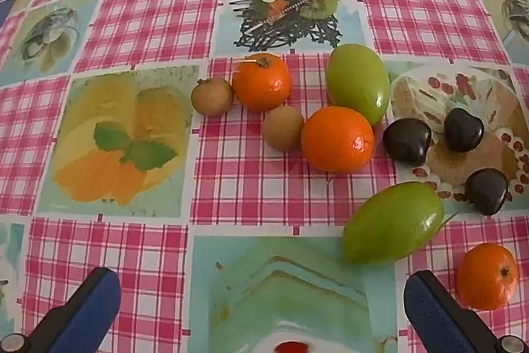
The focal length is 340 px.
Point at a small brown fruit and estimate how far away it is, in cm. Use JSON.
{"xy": [212, 96], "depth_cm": 20.3}
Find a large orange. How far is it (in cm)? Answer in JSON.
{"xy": [335, 138], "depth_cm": 17.1}
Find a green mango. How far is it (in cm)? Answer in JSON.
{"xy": [397, 221], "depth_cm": 15.5}
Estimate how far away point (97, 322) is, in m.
0.087
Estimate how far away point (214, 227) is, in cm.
19.2
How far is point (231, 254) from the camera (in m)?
0.185
